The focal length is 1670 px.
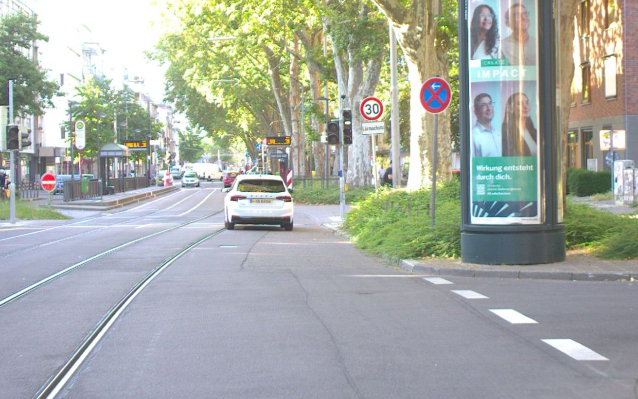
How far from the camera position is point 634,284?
21.2m

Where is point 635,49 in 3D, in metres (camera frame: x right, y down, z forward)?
(13.22, -6.23, 69.83)

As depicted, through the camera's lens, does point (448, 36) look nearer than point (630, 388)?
No

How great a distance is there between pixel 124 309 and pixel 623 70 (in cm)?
5635

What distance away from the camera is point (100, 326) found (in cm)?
1613

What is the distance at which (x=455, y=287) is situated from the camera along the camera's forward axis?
20.8 m

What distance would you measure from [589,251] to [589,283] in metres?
4.34

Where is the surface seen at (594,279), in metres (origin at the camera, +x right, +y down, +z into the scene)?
(3.68, 1.05, 22.36)

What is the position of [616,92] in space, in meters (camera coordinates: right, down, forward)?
(13.06, -4.67, 73.40)

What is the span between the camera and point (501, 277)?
76.1 feet

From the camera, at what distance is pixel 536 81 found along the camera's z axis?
23.9 m

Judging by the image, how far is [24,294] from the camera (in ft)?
66.9

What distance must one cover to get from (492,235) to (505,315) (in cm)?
767

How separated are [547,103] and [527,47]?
839mm

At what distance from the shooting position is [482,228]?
24218 millimetres

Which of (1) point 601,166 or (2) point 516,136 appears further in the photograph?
(1) point 601,166

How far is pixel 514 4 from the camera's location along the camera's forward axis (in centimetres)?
2393

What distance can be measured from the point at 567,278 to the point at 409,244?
5.64 meters

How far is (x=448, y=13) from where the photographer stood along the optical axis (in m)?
42.2

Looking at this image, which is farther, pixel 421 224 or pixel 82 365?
pixel 421 224

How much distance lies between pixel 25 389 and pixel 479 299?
26.5 feet

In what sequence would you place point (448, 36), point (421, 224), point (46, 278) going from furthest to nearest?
1. point (448, 36)
2. point (421, 224)
3. point (46, 278)

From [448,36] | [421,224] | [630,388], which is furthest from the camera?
[448,36]
